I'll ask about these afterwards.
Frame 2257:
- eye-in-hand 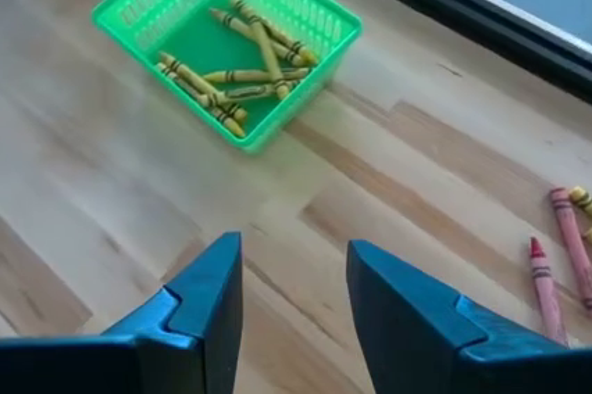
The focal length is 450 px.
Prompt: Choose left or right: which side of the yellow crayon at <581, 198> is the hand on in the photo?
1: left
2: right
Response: 1

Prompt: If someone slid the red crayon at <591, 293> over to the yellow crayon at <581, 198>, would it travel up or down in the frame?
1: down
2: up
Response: 2

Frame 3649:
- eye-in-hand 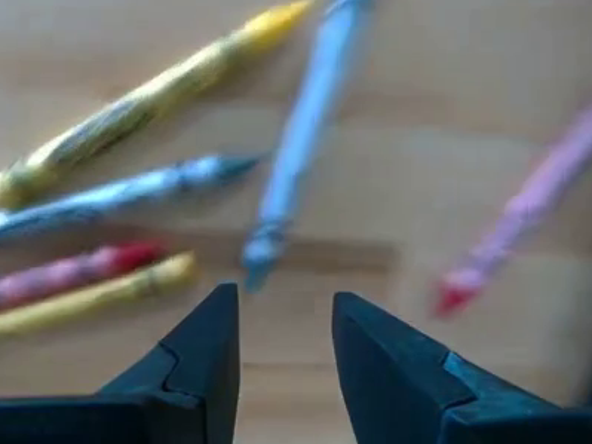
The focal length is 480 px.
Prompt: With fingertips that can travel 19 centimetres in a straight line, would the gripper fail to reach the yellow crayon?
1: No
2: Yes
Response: 1

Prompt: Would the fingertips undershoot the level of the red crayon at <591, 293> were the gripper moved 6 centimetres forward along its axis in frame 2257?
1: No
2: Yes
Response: 2

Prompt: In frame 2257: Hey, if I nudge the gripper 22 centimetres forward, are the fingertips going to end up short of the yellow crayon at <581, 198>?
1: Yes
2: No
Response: 2

